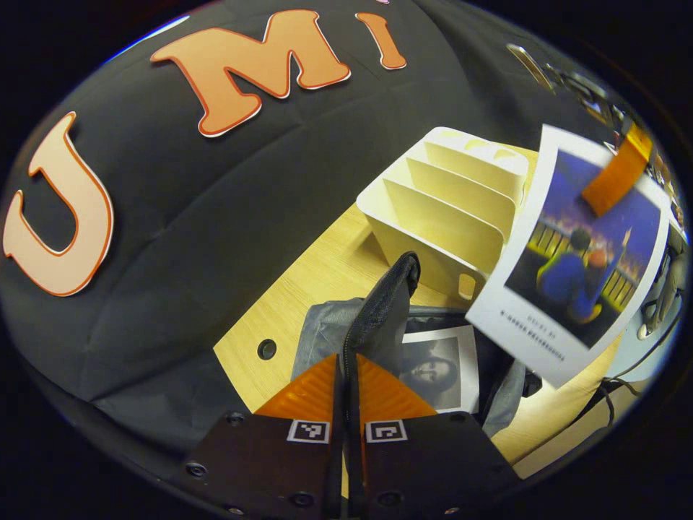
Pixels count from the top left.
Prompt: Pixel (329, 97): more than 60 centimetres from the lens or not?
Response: No

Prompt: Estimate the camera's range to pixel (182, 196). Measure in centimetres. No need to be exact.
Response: Roughly 29 centimetres

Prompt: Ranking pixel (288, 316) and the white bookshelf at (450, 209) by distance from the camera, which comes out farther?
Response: Pixel (288, 316)

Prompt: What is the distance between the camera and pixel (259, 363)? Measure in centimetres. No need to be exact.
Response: Roughly 46 centimetres

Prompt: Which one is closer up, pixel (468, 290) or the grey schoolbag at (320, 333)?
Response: Pixel (468, 290)

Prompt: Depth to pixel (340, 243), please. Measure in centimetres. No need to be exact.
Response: Roughly 59 centimetres

